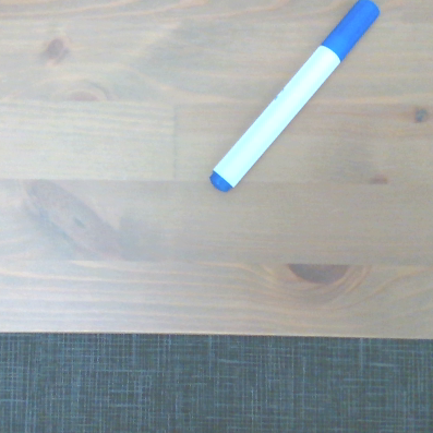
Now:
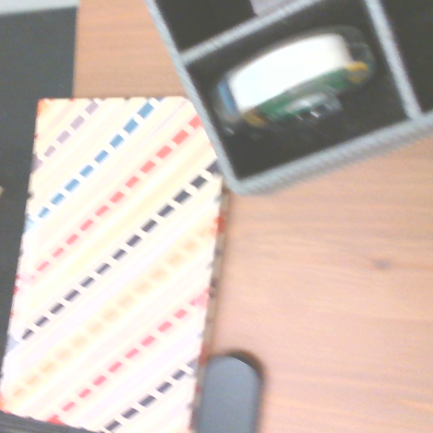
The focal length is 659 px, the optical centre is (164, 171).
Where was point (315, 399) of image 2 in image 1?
out of view
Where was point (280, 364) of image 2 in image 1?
out of view
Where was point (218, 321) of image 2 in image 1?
out of view
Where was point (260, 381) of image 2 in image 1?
out of view
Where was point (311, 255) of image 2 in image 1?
out of view
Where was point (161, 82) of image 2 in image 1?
out of view
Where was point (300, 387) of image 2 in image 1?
out of view
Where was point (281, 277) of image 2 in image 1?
out of view
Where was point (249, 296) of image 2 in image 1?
out of view
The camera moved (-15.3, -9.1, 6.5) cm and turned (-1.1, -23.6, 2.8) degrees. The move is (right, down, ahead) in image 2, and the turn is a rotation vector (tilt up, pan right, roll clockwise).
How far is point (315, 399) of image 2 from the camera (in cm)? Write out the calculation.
Match in image 1: out of view, so can't triangulate
Depth by eye: about 37.4 cm
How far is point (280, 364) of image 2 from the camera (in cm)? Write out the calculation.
Match in image 1: out of view, so can't triangulate
Depth by eye: about 38.3 cm
